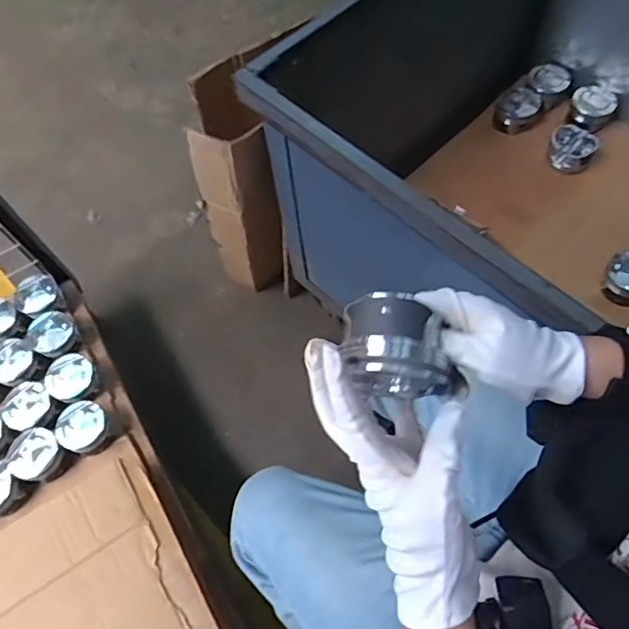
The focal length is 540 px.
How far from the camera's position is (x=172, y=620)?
2.550 ft

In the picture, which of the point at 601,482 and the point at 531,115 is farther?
the point at 531,115

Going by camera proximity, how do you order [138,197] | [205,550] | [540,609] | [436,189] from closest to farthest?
[540,609], [205,550], [436,189], [138,197]

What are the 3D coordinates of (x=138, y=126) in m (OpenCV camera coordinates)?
(-0.528, -0.563, 1.618)

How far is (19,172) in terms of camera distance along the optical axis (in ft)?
5.051

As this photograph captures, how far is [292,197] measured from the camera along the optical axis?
0.852 metres

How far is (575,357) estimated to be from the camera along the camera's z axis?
0.376 metres

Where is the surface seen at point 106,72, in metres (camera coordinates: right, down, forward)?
(-0.663, -0.771, 1.719)

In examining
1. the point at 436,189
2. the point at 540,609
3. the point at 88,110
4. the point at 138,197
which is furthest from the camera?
the point at 88,110

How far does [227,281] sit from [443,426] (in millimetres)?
1029

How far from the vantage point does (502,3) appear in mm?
954

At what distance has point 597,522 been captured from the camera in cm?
32.1

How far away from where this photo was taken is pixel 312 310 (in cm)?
119.4

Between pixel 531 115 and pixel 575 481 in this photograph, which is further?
pixel 531 115

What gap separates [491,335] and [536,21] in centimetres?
89.6

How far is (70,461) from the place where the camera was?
3.095 ft

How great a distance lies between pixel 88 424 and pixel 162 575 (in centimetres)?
28.5

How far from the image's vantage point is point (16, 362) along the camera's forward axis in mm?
1005

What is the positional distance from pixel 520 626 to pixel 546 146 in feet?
3.206

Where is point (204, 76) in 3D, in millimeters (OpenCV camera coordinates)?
(-154, -336, 761)

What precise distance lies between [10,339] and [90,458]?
0.906ft

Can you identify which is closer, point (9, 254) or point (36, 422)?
point (36, 422)

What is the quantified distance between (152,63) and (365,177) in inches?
57.99
